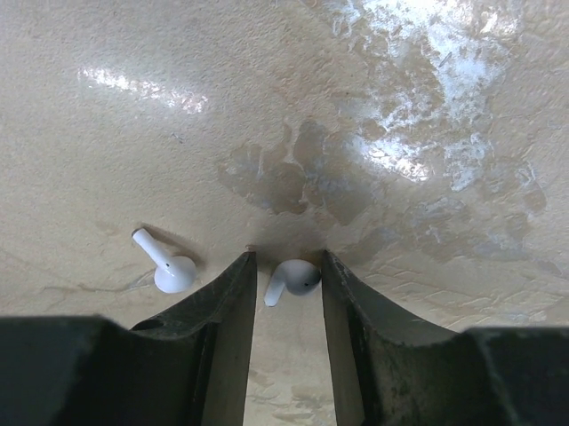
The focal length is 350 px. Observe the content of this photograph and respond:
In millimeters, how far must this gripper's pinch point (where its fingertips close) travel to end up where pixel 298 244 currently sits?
9

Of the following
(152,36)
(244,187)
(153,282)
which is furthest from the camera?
(153,282)

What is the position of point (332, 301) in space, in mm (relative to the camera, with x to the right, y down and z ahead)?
(13, 25, 107)

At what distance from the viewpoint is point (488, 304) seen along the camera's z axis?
16.2cm

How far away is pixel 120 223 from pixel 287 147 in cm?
7.7

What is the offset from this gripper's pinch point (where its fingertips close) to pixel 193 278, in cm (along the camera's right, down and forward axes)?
(-4.1, 0.8, 0.1)

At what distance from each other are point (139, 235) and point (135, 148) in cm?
3.6

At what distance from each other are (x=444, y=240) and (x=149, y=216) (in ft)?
0.396

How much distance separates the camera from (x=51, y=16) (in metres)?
0.106

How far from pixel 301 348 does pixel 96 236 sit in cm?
11.2

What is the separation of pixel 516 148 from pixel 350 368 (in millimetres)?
100

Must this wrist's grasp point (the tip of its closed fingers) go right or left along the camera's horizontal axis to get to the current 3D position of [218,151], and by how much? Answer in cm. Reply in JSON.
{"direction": "left", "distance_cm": 2.5}

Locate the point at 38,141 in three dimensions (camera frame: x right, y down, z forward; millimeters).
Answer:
(-93, -28, 127)

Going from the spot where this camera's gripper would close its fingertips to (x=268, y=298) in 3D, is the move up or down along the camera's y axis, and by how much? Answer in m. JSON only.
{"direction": "down", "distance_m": 0.019}

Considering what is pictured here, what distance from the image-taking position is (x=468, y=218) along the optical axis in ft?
0.452

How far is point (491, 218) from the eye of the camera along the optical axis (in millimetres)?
138

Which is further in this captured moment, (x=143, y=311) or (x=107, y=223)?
(x=143, y=311)

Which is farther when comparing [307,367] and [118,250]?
[307,367]

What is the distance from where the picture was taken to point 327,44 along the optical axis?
10.7 cm

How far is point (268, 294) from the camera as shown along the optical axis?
158 millimetres

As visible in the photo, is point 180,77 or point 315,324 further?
point 315,324

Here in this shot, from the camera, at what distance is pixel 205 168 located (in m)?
0.130

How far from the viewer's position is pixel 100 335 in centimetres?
3.5

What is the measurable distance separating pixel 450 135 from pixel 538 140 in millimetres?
31

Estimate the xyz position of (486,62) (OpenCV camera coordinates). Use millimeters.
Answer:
(61, -49, 109)

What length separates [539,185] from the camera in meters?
0.129

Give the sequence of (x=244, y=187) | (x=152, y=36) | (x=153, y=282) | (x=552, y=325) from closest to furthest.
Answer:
(x=552, y=325) < (x=152, y=36) < (x=244, y=187) < (x=153, y=282)
